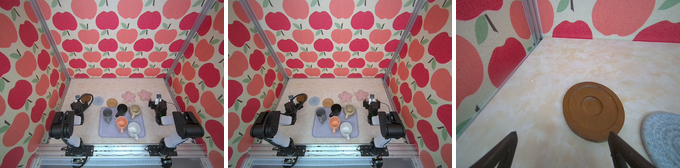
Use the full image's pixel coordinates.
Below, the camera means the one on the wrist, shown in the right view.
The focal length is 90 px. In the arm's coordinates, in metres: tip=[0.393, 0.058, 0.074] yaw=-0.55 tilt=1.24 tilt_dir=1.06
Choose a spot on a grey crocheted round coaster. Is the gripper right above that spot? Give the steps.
Grey crocheted round coaster: at (669, 139)
Going straight down, the gripper lands at: (565, 151)
Gap right in the image ≈ 0.154 m
Gap up in the image ≈ 0.009 m
Image right, in the arm's axes = (cos(yaw), sin(yaw)) = (cos(-0.55), sin(-0.55)) = (0.853, -0.523)
Image up, in the arm's axes = (-sin(yaw), cos(yaw)) = (0.523, 0.853)
Move = gap right × image right + gap up × image up = 0.154 × (0.853, -0.523) + 0.009 × (0.523, 0.853) = (0.136, -0.073) m
New position = tip + move = (0.393, 0.058) + (0.136, -0.073) = (0.529, -0.015) m
Length of the move = √(0.136² + (-0.073)²) = 0.154 m
Lined up (within 0.02 m)? 0.154 ≥ 0.02, so no
